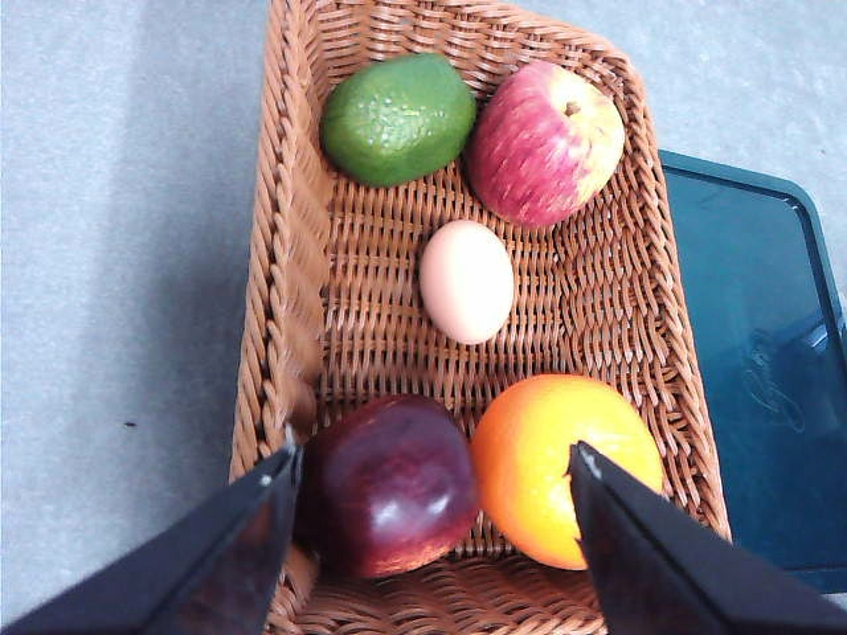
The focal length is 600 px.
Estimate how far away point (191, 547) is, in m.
0.086
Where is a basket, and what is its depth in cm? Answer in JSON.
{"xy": [339, 336], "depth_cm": 27.5}
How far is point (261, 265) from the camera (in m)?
0.215
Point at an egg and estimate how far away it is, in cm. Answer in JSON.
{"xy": [466, 265], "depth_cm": 26.9}
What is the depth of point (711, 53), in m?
0.474
